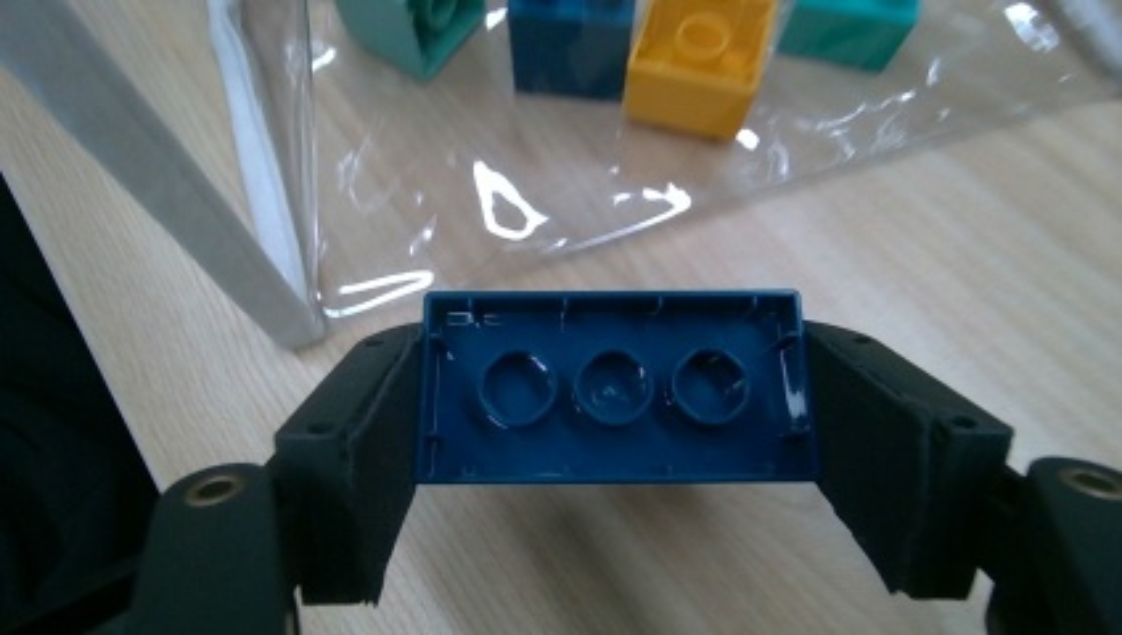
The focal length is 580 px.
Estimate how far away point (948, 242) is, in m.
0.149
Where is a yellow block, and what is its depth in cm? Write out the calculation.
Pixel: (699, 54)
Endpoints: (633, 49), (761, 72)
Size in the image = sqrt((761 - 633)**2 + (72 - 49)**2) = 130 px
True size ~ 3.2 cm
Distance = focal length * true size / size in the image = 580 * 3.2 / 130 = 14.3 cm
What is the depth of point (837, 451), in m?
0.082
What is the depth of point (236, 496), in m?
0.060
